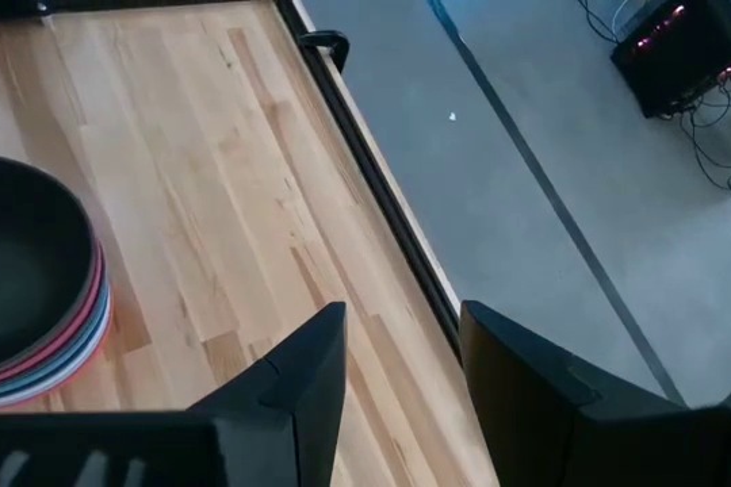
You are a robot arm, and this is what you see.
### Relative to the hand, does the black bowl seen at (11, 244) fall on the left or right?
For the black bowl, it's left.

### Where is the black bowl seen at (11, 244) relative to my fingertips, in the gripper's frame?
You'd move 11.7 in to the left, 2.6 in down and 9.1 in forward.

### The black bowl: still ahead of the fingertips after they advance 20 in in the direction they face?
no

